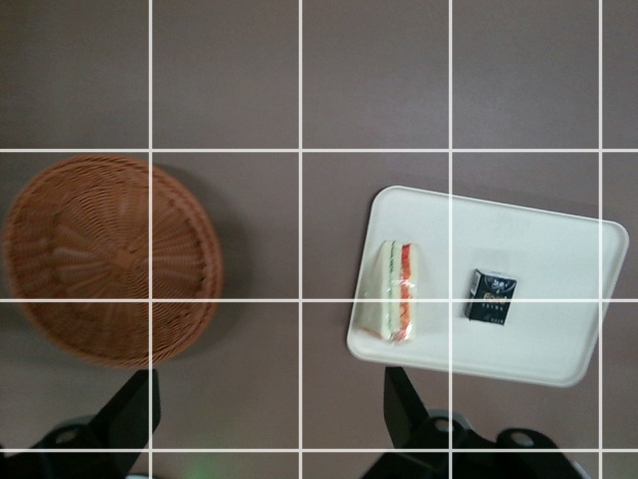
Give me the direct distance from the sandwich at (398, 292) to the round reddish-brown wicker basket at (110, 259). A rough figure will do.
approximately 415 millimetres
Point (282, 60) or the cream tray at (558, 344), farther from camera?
the cream tray at (558, 344)
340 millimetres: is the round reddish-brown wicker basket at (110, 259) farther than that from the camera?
yes
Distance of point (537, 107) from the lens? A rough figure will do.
approximately 525 millimetres
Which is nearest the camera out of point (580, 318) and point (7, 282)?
point (7, 282)
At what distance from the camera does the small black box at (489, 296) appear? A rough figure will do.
approximately 555 millimetres
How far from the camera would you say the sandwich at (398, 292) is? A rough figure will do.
approximately 553 millimetres
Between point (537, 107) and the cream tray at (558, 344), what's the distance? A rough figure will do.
approximately 360 millimetres
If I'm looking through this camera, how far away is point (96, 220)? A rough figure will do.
approximately 536 millimetres
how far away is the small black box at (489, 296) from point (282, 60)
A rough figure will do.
approximately 436 millimetres
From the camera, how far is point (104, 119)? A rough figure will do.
approximately 521 millimetres
